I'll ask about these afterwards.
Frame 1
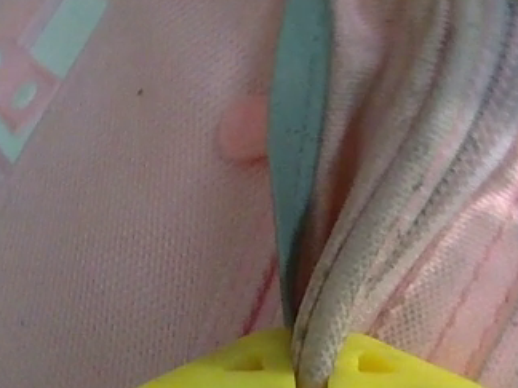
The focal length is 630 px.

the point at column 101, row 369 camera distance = 14.6 cm.
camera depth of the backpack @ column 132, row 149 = 15.6 cm.
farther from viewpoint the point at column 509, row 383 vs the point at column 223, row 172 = The point at column 223, row 172.
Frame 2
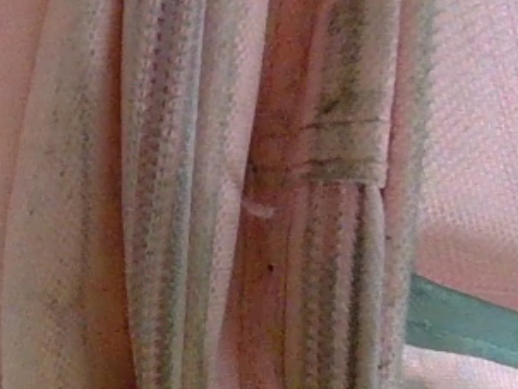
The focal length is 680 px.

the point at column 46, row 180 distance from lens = 9.4 cm.
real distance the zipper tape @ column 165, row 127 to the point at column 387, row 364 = 4.9 cm.
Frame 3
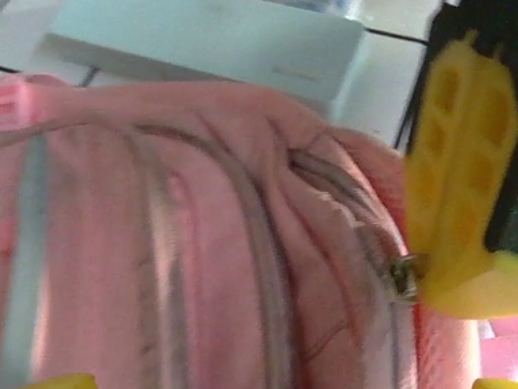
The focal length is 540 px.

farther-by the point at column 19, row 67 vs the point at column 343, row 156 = 17.9 cm.
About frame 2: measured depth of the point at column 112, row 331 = 9.6 cm.
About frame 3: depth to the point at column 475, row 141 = 10.7 cm.
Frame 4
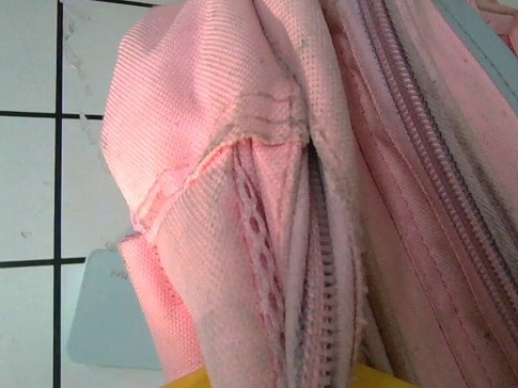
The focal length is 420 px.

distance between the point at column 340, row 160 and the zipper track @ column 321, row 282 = 2.2 cm.
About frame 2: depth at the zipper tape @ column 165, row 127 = 8.9 cm.
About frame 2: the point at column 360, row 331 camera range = 10.4 cm.
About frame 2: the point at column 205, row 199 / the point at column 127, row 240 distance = 1.2 cm.
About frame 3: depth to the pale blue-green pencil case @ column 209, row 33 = 32.6 cm.
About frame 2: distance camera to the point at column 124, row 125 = 9.1 cm.
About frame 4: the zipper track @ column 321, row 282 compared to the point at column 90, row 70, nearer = The zipper track @ column 321, row 282.
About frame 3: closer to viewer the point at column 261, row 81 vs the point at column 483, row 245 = The point at column 483, row 245.
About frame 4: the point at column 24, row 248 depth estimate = 25.6 cm.
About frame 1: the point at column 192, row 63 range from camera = 14.9 cm.
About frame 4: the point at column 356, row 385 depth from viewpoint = 7.0 cm.
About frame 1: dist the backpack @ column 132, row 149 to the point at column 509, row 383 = 10.0 cm.
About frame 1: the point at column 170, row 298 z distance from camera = 14.1 cm.
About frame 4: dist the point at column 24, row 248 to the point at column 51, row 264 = 1.8 cm.
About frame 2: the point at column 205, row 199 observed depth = 9.1 cm.
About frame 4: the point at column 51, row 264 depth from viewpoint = 25.7 cm.
